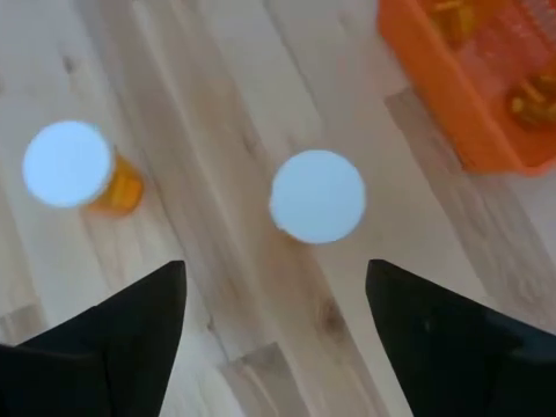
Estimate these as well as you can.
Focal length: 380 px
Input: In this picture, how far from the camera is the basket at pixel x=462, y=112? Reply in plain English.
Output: Roughly 22.1 centimeters from the viewpoint.
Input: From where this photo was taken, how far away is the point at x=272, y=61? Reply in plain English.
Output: The depth is 26.3 centimeters.
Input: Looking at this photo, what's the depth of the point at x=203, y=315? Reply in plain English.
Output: 23.3 centimeters.
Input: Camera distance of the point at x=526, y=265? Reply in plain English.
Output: About 24.7 centimeters.
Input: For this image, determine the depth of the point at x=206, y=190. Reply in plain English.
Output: Approximately 24.6 centimeters.
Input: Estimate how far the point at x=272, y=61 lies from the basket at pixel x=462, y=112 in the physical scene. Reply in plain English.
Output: I'd say 12.6 centimeters.
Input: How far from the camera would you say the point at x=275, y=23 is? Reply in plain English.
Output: Close to 26.8 centimeters.
